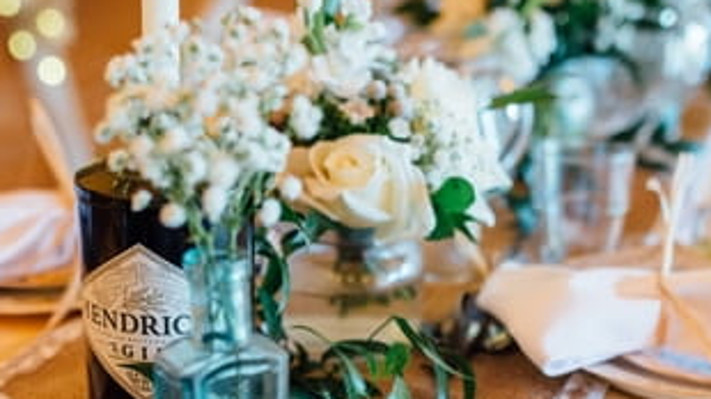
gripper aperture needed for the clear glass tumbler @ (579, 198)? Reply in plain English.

For the clear glass tumbler @ (579, 198), the width is 0.072 m.

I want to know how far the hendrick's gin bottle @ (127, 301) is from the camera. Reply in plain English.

The distance between the lens and the hendrick's gin bottle @ (127, 301) is 1.034 m.

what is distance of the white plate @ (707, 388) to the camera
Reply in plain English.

Looking through the camera, the white plate @ (707, 388) is about 1.149 m away.

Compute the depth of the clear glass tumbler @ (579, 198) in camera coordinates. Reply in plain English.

Relative to the camera, the clear glass tumbler @ (579, 198) sits at a depth of 1.398 m.

